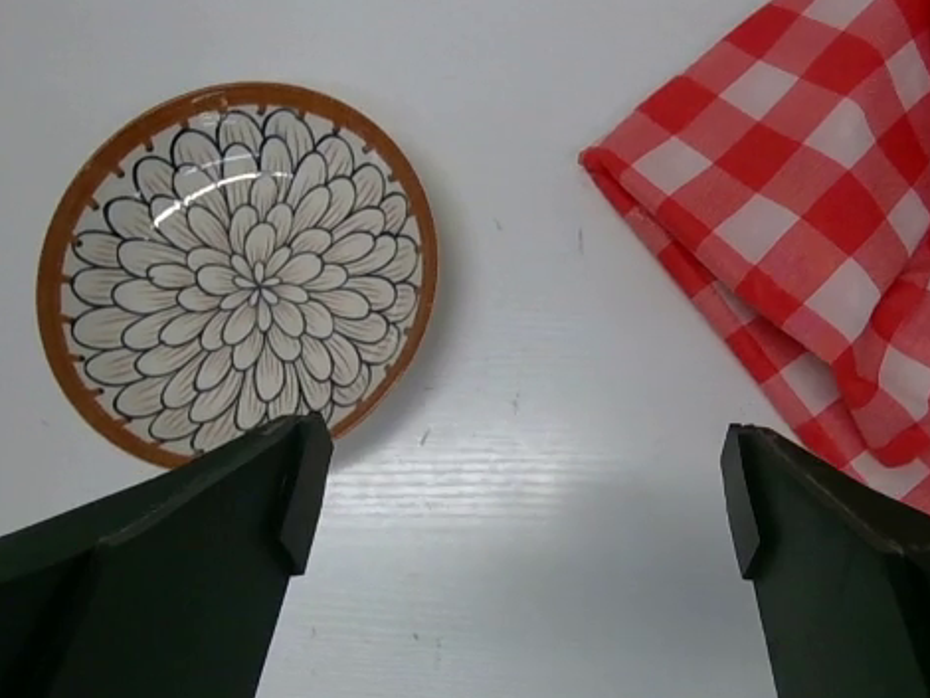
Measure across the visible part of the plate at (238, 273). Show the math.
True size ≈ 20.2 cm
Opposite edges: (37, 305), (434, 231)
Apparent size = √((434 - 37)² + (305 - 231)²) = 404 px
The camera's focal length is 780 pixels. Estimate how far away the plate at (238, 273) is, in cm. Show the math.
Depth = focal length × true size / apparent size = 780 × 20.2 / 404 = 39.0 cm
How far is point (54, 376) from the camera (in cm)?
41.7
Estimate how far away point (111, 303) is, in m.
0.402
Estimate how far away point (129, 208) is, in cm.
41.0
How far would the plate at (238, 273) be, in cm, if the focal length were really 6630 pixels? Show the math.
Depth = focal length × true size / apparent size = 6630 × 20.2 / 404 = 331.5 cm
